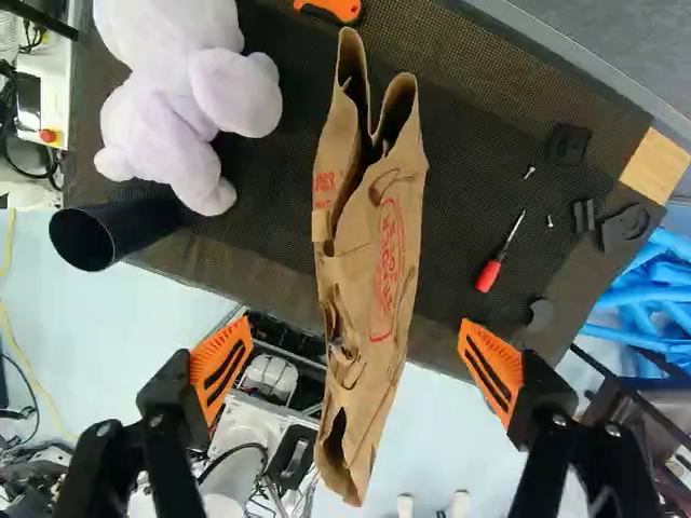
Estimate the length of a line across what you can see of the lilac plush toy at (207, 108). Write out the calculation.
Physical span ≈ 22.9 cm
Endpoints: (102, 108), (281, 108)
Span in the image = 281 - 102 = 179 px
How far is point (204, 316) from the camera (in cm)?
129.3
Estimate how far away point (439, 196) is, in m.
0.477
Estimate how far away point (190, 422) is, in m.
0.113
